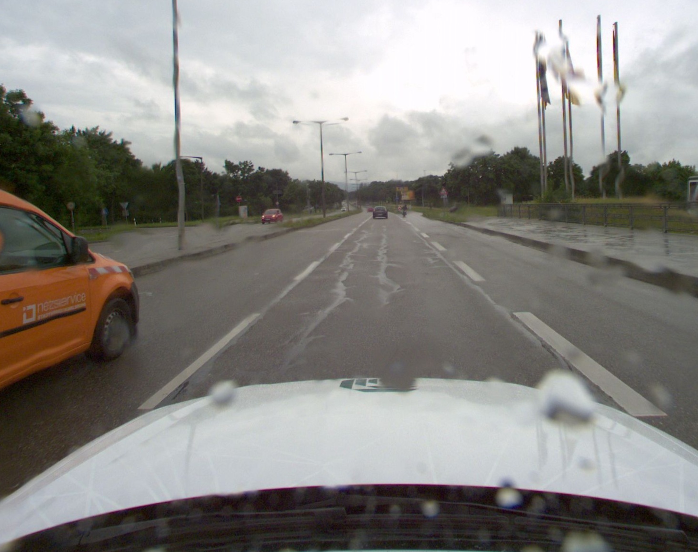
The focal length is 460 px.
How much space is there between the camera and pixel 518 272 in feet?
32.7

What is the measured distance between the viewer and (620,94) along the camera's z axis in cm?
4537

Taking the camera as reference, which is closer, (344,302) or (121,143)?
(344,302)

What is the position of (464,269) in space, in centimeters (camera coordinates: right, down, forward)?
(266, -16, 1050)

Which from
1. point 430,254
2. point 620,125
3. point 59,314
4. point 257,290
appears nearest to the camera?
point 59,314

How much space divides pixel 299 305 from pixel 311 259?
580cm

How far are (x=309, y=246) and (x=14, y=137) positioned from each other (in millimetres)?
21318

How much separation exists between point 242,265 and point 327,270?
247cm

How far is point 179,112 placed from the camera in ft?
44.5

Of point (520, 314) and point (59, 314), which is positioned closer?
point (59, 314)

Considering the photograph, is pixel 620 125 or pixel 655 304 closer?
pixel 655 304

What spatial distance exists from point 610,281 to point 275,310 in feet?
20.1

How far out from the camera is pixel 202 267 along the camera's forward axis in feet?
38.0

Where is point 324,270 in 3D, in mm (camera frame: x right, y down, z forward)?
(-526, -159, 10838)

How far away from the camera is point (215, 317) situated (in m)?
6.54

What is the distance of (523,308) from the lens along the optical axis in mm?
6737

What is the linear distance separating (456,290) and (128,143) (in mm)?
72665

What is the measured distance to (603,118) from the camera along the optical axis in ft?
144

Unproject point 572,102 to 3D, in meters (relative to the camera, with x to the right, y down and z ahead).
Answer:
(26.77, -20.18, 51.35)

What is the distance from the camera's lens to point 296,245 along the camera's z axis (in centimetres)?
1727

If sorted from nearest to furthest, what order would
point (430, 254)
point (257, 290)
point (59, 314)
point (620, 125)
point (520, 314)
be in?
point (59, 314)
point (520, 314)
point (257, 290)
point (430, 254)
point (620, 125)

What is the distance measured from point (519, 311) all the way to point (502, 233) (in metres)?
14.8

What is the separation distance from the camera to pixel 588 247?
12342 mm
